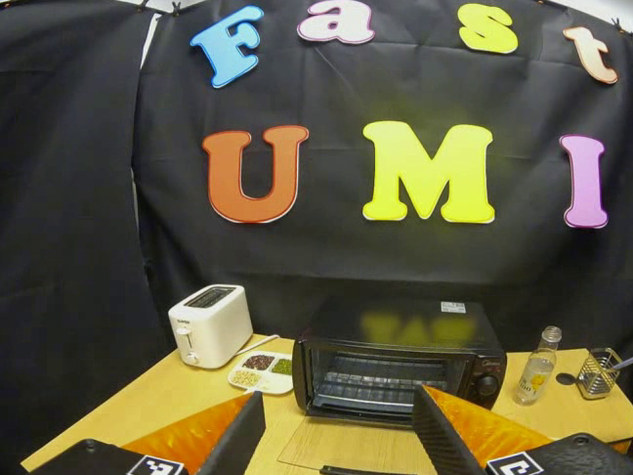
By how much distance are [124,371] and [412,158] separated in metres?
1.093

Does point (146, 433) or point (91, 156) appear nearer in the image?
point (146, 433)

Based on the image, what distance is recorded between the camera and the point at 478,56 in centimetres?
62.7

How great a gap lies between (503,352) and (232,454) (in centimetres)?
40.2

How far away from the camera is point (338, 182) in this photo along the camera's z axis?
76.3 cm

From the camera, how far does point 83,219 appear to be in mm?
682

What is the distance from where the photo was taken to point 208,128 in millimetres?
820

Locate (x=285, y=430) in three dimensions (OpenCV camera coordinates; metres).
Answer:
(-0.060, 0.367, 0.432)

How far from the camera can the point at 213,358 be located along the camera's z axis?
61.5cm

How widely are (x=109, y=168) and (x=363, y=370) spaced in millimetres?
887

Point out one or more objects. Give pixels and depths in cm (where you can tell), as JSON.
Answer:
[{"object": "divided snack plate", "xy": [262, 372], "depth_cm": 59.4}, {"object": "wire basket", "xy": [598, 372]}, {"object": "bottle", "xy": [537, 367], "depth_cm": 39.1}, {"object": "toaster", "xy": [210, 323], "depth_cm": 61.2}, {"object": "glass door", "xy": [344, 448]}, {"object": "rack", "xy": [373, 379], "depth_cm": 51.8}]

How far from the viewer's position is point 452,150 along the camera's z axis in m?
0.688

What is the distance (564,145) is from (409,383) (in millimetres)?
769

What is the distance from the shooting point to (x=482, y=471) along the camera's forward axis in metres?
0.055

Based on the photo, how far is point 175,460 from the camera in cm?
6.9

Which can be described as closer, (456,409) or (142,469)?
(142,469)

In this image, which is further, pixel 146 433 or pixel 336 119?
pixel 336 119

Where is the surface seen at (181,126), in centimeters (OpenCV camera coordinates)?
(-40.3, -37.9, 81.4)
